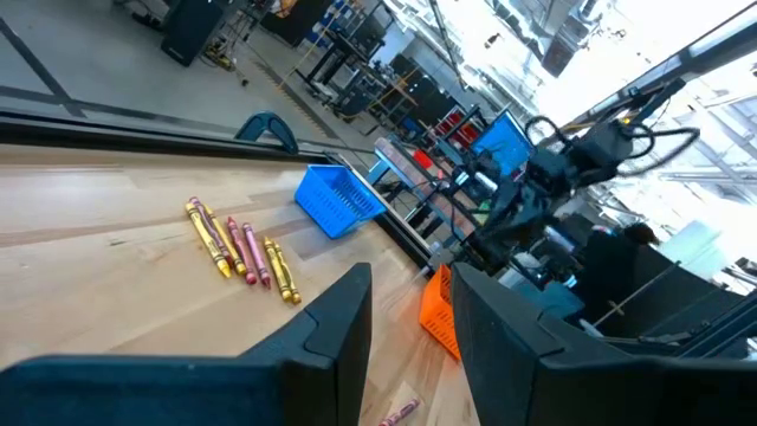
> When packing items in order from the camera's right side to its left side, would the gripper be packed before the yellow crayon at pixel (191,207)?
yes
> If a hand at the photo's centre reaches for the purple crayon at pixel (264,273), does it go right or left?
left
